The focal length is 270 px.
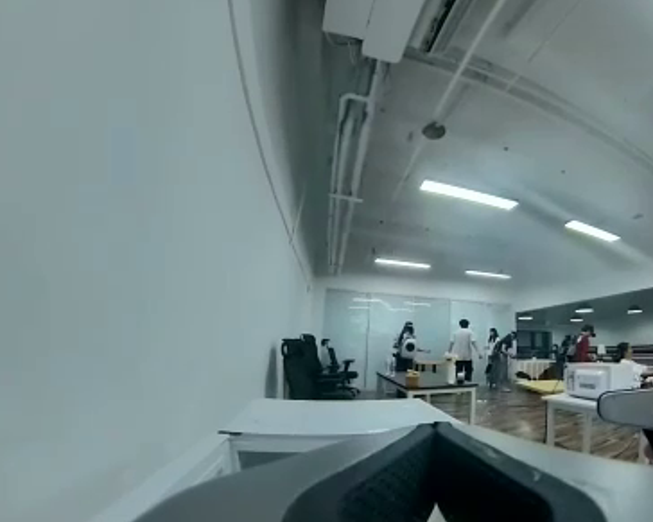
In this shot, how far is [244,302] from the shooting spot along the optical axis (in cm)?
163.4

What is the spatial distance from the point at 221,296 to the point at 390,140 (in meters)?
2.869

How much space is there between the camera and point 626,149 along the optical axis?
1.708 meters

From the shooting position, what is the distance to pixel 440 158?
3322 millimetres

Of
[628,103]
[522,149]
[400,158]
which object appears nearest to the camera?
[628,103]

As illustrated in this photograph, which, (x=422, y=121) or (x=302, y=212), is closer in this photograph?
(x=422, y=121)

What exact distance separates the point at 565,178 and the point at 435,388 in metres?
3.397

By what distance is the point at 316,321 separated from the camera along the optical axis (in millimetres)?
5505

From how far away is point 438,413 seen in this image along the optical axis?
0.490 metres

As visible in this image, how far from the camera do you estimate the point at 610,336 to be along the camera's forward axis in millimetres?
3211

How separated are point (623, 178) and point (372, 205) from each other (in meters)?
4.121

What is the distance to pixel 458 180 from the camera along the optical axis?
3.642 m

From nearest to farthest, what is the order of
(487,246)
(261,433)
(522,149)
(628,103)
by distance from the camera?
(261,433), (628,103), (522,149), (487,246)

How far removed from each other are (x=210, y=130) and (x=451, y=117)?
2643 millimetres

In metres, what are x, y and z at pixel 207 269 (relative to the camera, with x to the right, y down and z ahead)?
(-0.474, 0.028, 1.116)

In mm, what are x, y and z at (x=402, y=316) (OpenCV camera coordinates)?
(1444, 1083, 5057)

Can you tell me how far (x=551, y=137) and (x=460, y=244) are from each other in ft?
10.009

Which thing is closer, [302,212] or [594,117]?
[594,117]

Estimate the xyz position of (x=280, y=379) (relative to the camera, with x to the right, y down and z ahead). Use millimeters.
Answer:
(-526, 1207, 2771)

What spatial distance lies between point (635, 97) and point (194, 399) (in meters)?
3.804

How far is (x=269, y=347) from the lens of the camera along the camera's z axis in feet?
7.513

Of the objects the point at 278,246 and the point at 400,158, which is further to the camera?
the point at 400,158

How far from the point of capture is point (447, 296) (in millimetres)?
4855
